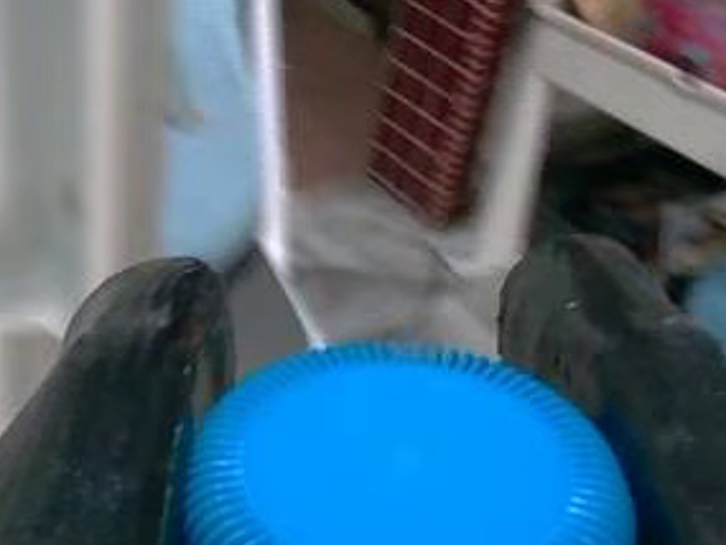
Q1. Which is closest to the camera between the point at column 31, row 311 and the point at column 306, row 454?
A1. the point at column 306, row 454

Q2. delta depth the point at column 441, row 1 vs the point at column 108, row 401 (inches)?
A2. 53.3 inches

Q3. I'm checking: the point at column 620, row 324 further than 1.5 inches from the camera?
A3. yep

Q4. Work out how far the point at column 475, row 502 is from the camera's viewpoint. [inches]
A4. 2.6 inches

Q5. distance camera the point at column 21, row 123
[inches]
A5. 16.0 inches

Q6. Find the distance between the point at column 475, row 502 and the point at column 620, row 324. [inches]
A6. 0.8 inches

